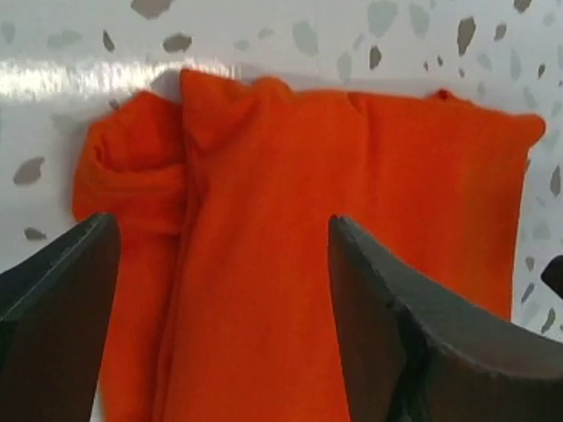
Give me the fingertip distance to the orange cloth at (249, 415).
~142 mm
